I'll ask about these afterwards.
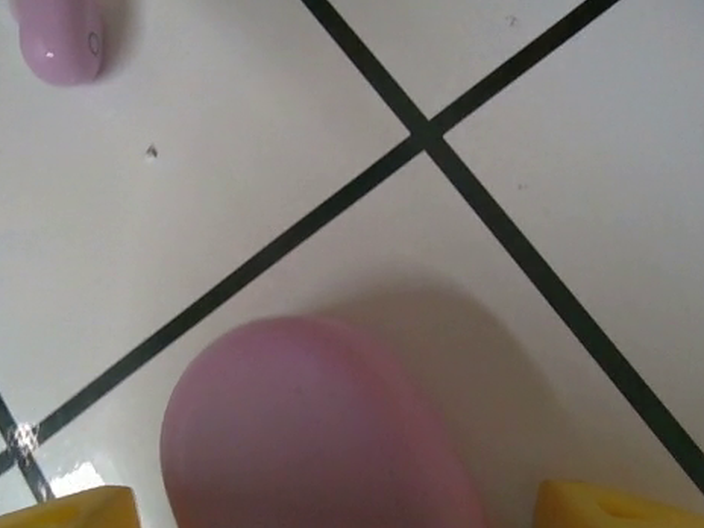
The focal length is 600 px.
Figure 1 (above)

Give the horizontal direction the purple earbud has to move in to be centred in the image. right
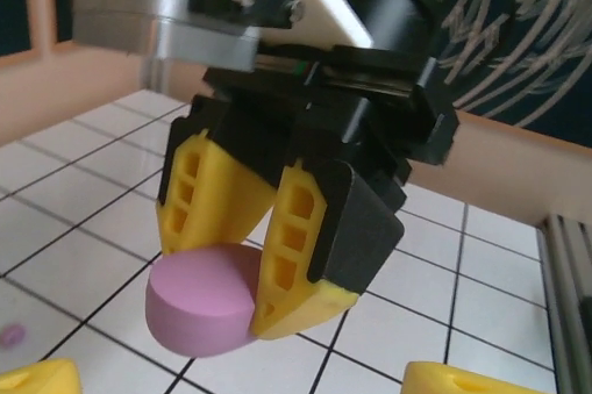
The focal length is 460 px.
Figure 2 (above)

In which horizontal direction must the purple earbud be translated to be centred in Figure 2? right
